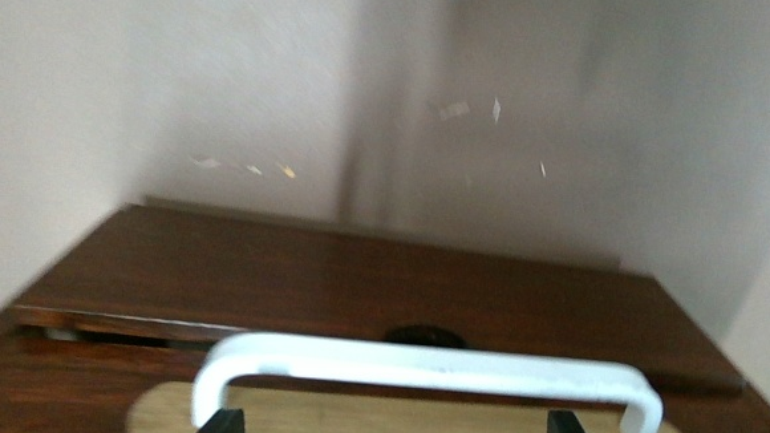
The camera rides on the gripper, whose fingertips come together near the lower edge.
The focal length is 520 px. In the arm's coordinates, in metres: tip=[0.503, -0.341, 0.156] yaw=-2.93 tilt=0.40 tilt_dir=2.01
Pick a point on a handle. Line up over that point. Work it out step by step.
Handle: at (426, 369)
Where the gripper would land: (384, 206)
Error right in the image ≈ 0.012 m
Error up in the image ≈ 0.012 m, after correcting for the viewing angle (in raw pixels, the point is below the landing spot)
Image right, in the arm's axes = (cos(yaw), sin(yaw)) = (cos(-2.93), sin(-2.93)) = (-0.978, -0.210)
Image up, in the arm's axes = (-sin(yaw), cos(yaw)) = (0.210, -0.978)
Move = error right × image right + error up × image up = 0.012 × (-0.978, -0.210) + 0.012 × (0.210, -0.978) = (-0.009, -0.014) m
Goal = tip + move = (0.503, -0.341) + (-0.009, -0.014) = (0.494, -0.355) m
Length of the move = √((-0.009)² + (-0.014)²) = 0.017 m
Lined up to begin with (within 0.02 m)? 0.017 < 0.02, so yes
